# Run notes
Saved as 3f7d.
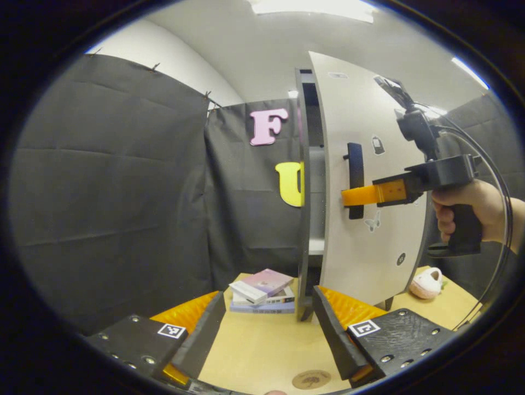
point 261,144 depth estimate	119.1 cm
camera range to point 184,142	101.5 cm
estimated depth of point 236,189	113.4 cm
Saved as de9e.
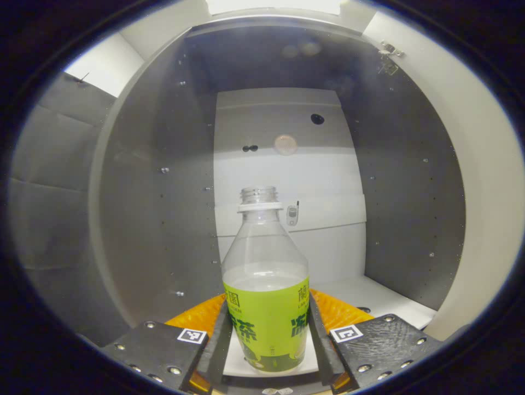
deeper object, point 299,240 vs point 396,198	Point 299,240
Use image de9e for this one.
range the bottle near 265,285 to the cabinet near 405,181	31.0 cm
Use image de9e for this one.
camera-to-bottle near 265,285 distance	8.9 cm
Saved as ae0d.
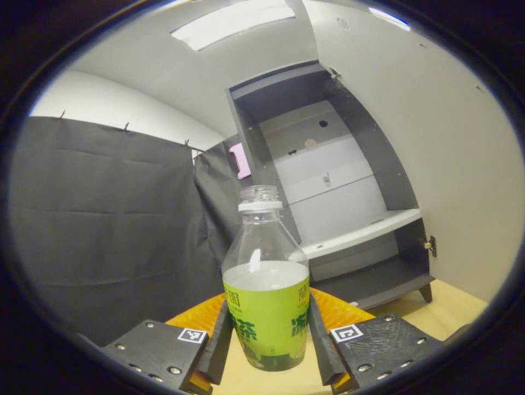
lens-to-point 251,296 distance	9.0 cm
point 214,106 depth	223.8 cm
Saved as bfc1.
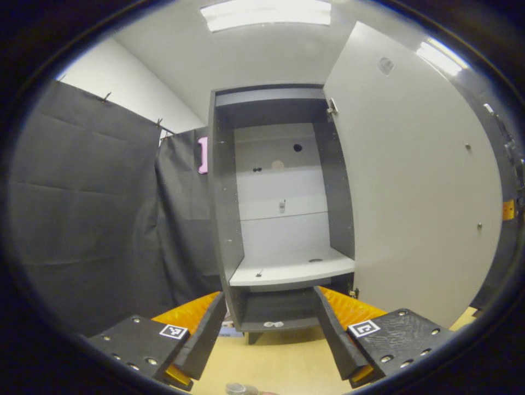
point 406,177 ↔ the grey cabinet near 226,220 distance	46.4 cm
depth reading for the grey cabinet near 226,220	50.4 cm
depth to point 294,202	71.6 cm
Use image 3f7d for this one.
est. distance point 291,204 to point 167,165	80.1 cm
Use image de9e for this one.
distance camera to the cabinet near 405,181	23.8 cm
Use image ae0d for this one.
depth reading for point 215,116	244.6 cm
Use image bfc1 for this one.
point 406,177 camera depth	21.2 cm
